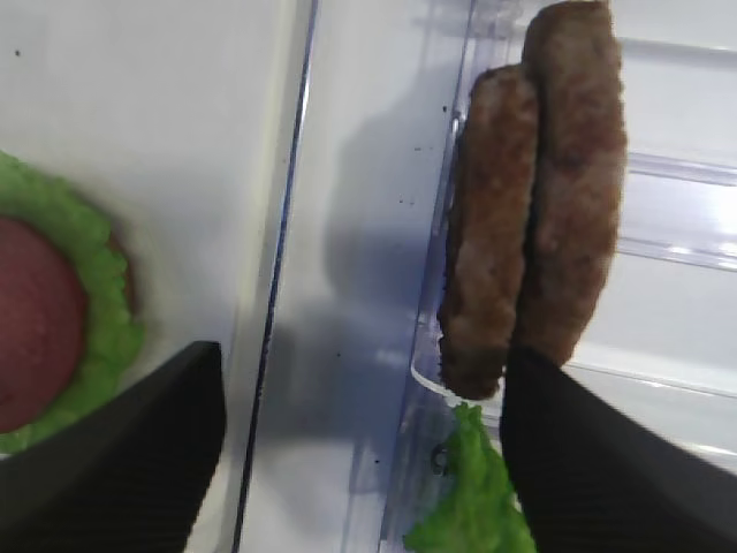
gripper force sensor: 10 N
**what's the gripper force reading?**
10 N

**Tell me: the spot at [104, 58] or the spot at [157, 525], which is nearer the camera? Answer in a sentence.**
The spot at [104, 58] and the spot at [157, 525] differ in depth, and the closer of them is the spot at [157, 525].

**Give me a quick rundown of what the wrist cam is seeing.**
Two browned patties stand side by side in a clear plastic holder on the right, with a piece of green lettuce below them. On the left, a round reddish item sits on ruffled green lettuce over a white surface. Two dark, blurry gripper fingers show at the bottom.

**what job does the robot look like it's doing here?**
Handling food, likely assembling burgers or sandwiches

**Are the camera and the spot at [577, 424] separated by more than 5 cm? Reply YES or NO.**
YES

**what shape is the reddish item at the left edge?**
It looks round, with part of it cut off by the frame.

**So how far away from us is the meat patties @ [498, 196] in this picture? Answer in a sentence.**
Seen from the camera, the meat patties @ [498, 196] lie at a depth of 11.4 cm.

